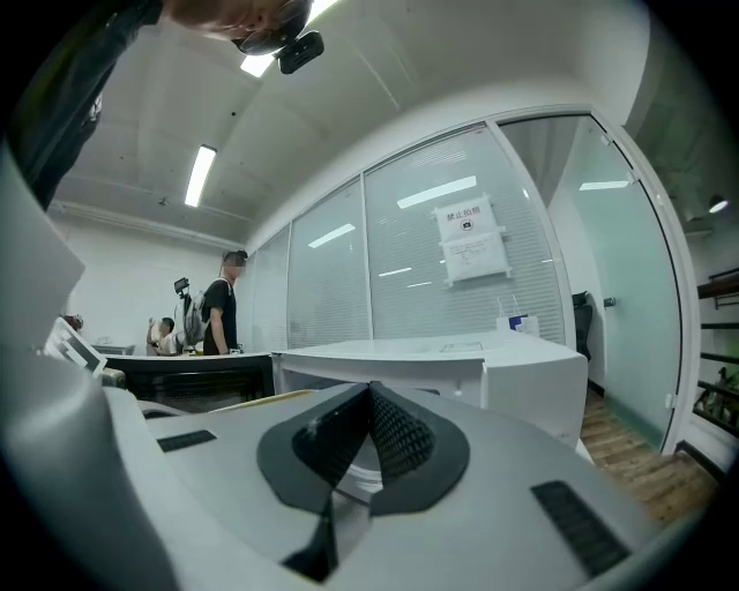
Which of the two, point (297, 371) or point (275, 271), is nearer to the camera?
point (297, 371)

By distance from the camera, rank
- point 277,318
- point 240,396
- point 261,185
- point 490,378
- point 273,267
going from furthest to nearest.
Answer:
1. point 261,185
2. point 273,267
3. point 277,318
4. point 240,396
5. point 490,378

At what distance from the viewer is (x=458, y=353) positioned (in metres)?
0.159

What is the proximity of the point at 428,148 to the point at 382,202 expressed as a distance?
0.558m

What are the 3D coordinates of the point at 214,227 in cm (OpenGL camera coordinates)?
(-322.4, 142.7, -274.3)

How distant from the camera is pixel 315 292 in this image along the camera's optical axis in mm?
1534

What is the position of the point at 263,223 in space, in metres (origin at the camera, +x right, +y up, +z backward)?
(-1.798, 1.242, -2.544)

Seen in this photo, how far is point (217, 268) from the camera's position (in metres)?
2.850

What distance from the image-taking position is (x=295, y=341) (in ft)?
5.433

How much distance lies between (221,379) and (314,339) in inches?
51.42

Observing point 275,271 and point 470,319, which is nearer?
point 470,319

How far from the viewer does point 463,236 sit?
0.876 metres

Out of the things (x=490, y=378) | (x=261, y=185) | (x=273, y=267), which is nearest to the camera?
(x=490, y=378)

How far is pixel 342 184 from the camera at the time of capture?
4.879ft

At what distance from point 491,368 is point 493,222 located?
1.000m

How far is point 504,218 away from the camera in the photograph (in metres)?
0.755

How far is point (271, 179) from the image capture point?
7.952 ft

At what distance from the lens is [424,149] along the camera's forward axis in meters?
1.055

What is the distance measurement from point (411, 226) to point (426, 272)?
0.329 metres

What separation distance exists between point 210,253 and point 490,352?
4368mm

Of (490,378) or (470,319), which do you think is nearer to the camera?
(490,378)

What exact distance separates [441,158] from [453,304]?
1003 mm

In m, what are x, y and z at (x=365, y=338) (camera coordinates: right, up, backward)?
(-0.038, -0.284, -1.174)
